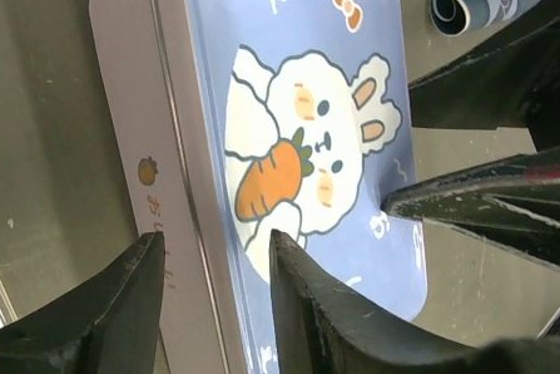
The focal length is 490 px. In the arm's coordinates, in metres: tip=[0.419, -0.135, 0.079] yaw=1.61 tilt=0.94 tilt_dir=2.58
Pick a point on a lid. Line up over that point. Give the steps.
Lid: pixel (293, 68)
Where the gripper would land: (198, 238)
Error right in the picture ≈ 0.038 m
Error up in the picture ≈ 0.054 m
Picture right, in the arm's axes = (cos(yaw), sin(yaw)) = (cos(1.61), sin(1.61)) = (-0.039, 0.999)
Picture up, in the arm's axes = (-sin(yaw), cos(yaw)) = (-0.999, -0.039)
Move = error right * picture right + error up * picture up = 0.038 * (-0.039, 0.999) + 0.054 * (-0.999, -0.039) = (-0.055, 0.036) m
Goal = tip + move = (0.419, -0.135) + (-0.055, 0.036) = (0.364, -0.099) m
Distance to move = sqrt((-0.055)^2 + 0.036^2) = 0.066 m
Lined up before the move (within 0.02 m)? 0.066 >= 0.02, so no
